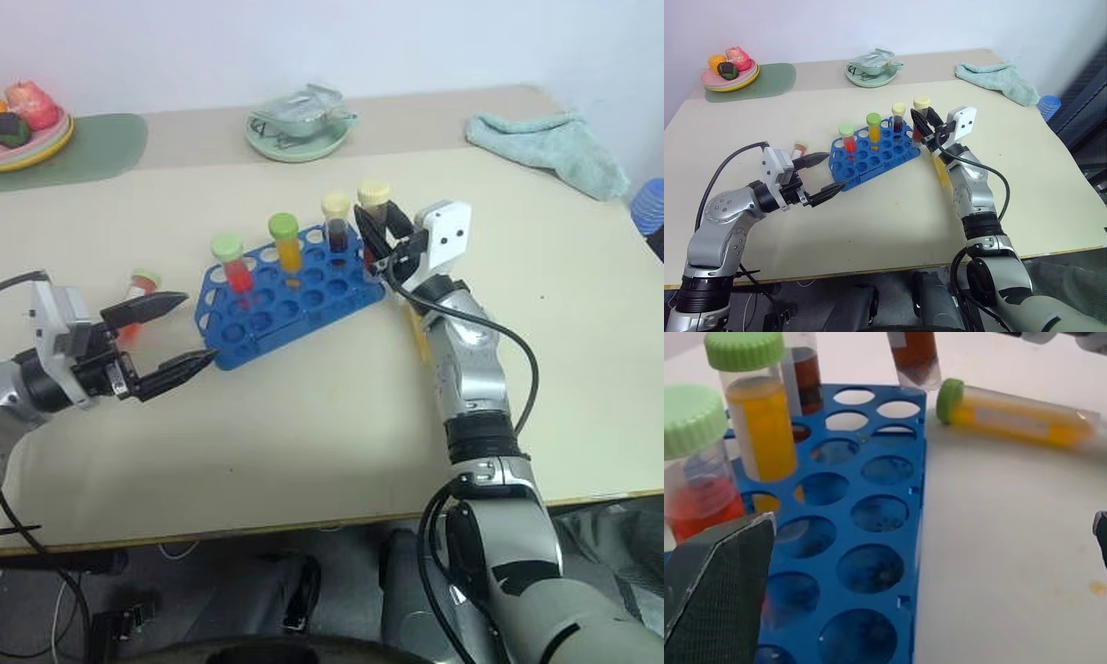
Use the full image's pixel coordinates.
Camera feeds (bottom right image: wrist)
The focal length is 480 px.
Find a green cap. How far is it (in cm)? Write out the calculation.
Position in the image: (950, 401)
Endpoints: (939, 418), (957, 380)
Apparent size = √((957 - 939)² + (418 - 380)²) = 42 px
Actual size ≈ 3.1 cm
Depth = focal length × actual size / apparent size = 480 × 3.1 / 42 = 35.4 cm
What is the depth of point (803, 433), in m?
0.29
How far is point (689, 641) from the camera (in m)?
0.07
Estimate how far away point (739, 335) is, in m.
0.21
